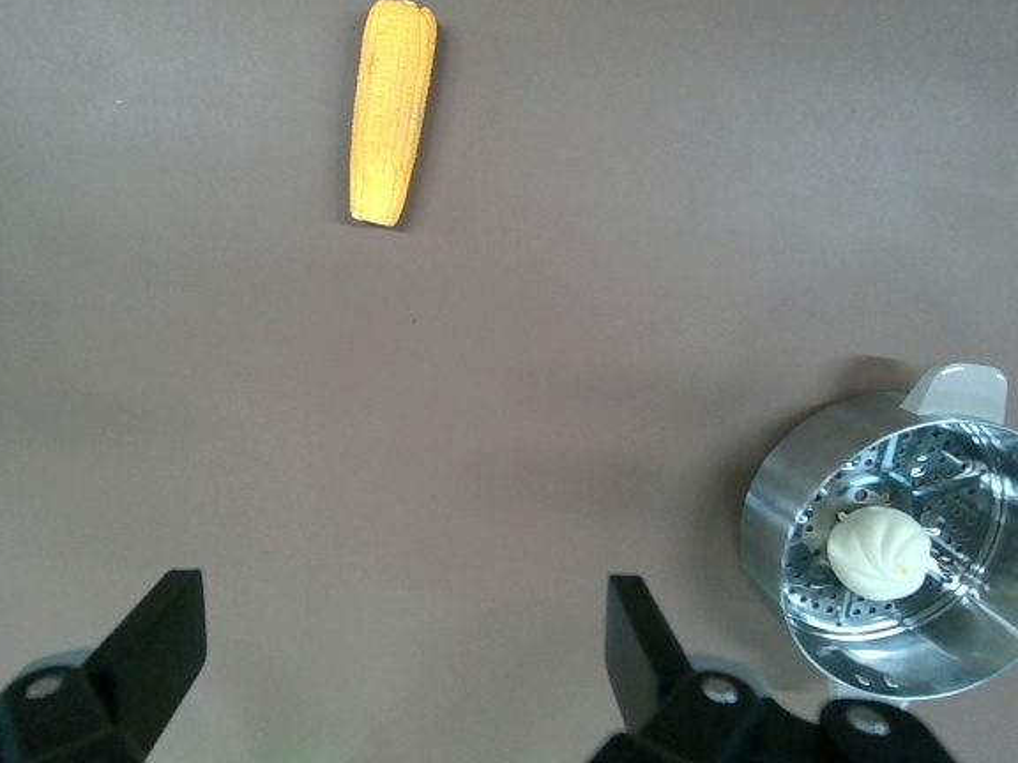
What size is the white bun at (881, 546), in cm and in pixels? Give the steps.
True size ≈ 7.9 cm
Edge pixels: (856, 594), (901, 512)
Apparent size = √((901 - 856)² + (594 - 512)²) = 94 px
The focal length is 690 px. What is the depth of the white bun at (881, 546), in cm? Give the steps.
Distance = focal length × true size / apparent size = 690 × 7.9 / 94 = 58.0 cm
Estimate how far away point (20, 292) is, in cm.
53.8
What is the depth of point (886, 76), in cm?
52.0
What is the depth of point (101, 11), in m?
0.50
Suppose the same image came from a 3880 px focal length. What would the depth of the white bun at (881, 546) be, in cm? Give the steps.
Distance = focal length × true size / apparent size = 3880 × 7.9 / 94 = 326.1 cm
